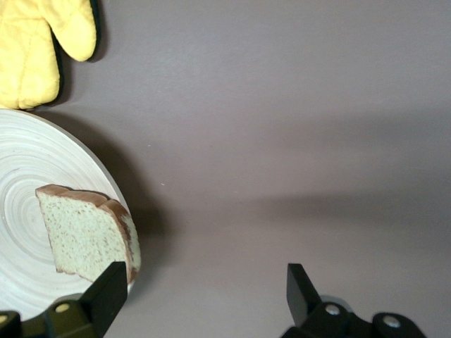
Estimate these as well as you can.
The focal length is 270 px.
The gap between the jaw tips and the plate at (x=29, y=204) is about 32 centimeters.
